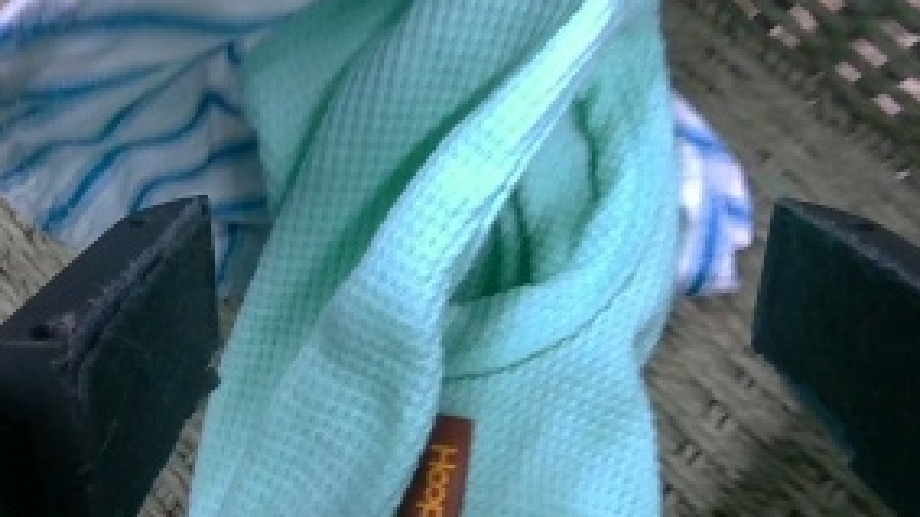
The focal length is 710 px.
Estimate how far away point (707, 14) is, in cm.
18.2
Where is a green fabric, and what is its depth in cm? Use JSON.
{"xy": [456, 92], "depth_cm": 13.0}
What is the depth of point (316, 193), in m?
0.137
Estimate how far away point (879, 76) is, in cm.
15.3
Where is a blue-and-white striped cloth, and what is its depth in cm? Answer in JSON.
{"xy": [108, 151], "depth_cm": 13.4}
